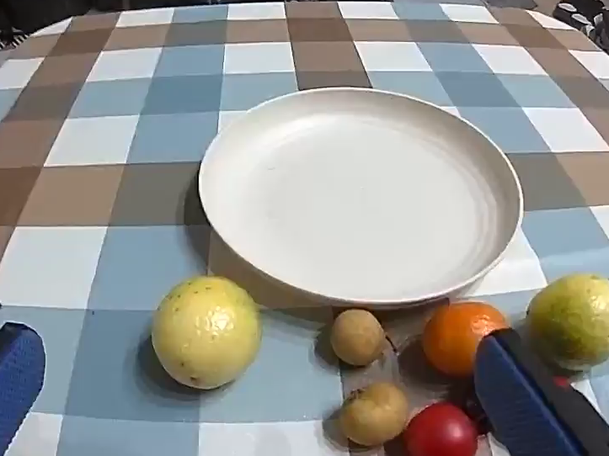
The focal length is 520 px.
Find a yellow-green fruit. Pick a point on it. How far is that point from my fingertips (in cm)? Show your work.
Where the fingertips would meet: pixel (257, 313), depth ~ 13.1 cm
Yellow-green fruit: pixel (205, 326), depth ~ 20.8 cm
Forward = object depth - fingertip depth = 20.8 - 13.1 = 7.7 cm
Right of the fingertips ~ -2.2 cm
Down from the fingertips ~ 2.6 cm
Straight-line distance = sqrt(forward**2 + right**2 + down**2) = sqrt(7.7**2 + (-2.2)**2 + 2.6**2) = 8.4 cm
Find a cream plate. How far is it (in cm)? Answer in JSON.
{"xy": [359, 196], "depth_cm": 32.6}
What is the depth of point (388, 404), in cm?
19.4
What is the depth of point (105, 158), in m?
0.38
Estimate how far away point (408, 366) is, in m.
0.23
